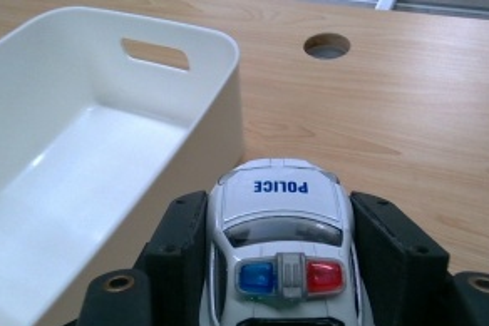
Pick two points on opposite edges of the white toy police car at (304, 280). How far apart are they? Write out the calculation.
True size: about 3.6 cm
Edges: (206, 280), (360, 280)
Size in pixels = 360 - 206 = 154 px
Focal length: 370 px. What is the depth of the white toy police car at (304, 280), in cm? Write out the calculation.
Depth = focal length * true size / size in pixels = 370 * 3.6 / 154 = 8.6 cm
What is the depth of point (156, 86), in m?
0.328
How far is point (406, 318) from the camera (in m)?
0.075
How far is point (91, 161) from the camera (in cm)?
32.7
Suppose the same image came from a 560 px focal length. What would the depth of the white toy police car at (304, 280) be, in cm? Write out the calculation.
Depth = focal length * true size / size in pixels = 560 * 3.6 / 154 = 13.1 cm
